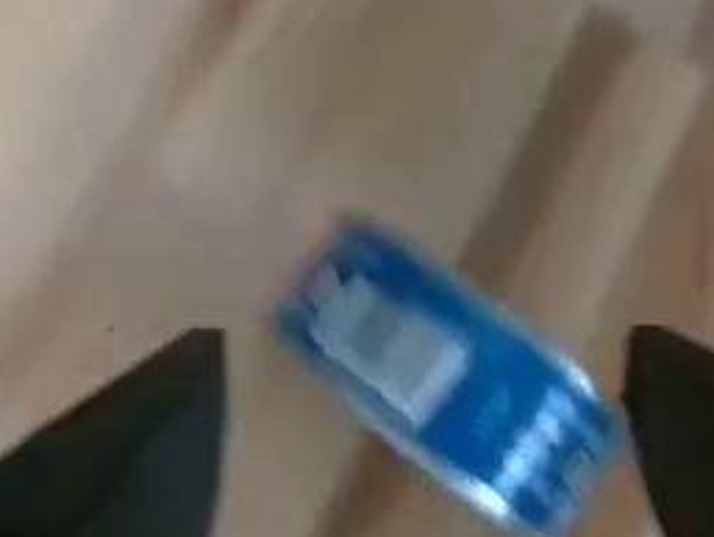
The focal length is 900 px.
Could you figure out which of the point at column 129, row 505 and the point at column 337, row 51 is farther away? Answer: the point at column 337, row 51
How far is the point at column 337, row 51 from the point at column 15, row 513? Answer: 0.215 m
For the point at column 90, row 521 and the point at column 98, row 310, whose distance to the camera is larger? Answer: the point at column 98, row 310
